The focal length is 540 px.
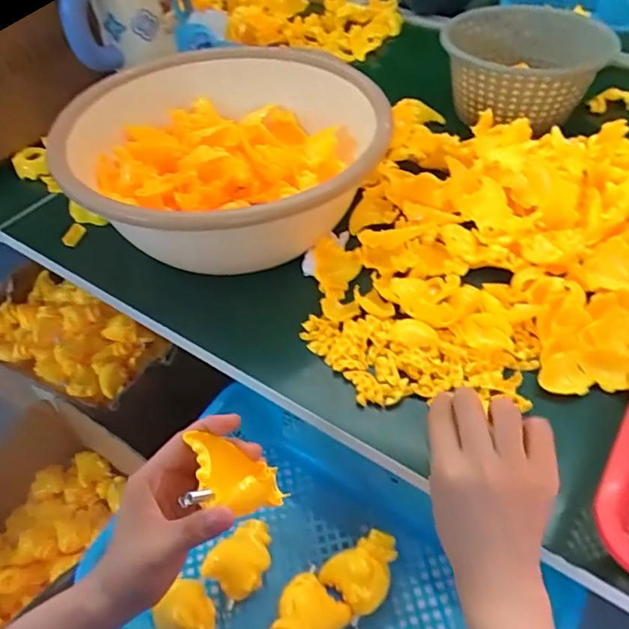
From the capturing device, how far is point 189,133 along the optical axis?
25.72 inches

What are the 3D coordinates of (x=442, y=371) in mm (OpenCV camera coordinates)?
(114, 50, 480)

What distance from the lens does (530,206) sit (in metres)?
0.614

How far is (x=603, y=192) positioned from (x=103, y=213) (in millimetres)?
529

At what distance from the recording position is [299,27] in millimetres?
1051

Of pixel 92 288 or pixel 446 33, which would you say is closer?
pixel 92 288

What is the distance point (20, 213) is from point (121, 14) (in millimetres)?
278

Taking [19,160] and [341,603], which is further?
[19,160]

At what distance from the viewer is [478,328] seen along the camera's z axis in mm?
510

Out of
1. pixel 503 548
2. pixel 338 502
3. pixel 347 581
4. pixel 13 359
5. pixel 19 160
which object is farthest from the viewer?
pixel 13 359

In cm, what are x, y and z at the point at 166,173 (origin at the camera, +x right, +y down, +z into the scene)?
(-17.2, -16.5, 62.8)

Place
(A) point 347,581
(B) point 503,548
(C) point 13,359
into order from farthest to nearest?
(C) point 13,359, (A) point 347,581, (B) point 503,548

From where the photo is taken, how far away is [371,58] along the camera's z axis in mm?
1036

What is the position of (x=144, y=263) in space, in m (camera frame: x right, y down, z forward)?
(-0.187, -0.056, 0.593)

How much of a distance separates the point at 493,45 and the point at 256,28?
16.42 inches

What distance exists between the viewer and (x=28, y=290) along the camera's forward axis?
120.9 centimetres

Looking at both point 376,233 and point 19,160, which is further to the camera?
point 19,160

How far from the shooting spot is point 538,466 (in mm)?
323

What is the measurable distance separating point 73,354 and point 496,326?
0.779 m

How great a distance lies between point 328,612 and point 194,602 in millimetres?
114

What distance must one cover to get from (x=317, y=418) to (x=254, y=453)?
0.359 feet

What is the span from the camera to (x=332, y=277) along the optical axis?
58.2 cm

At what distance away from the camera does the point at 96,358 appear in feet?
3.211
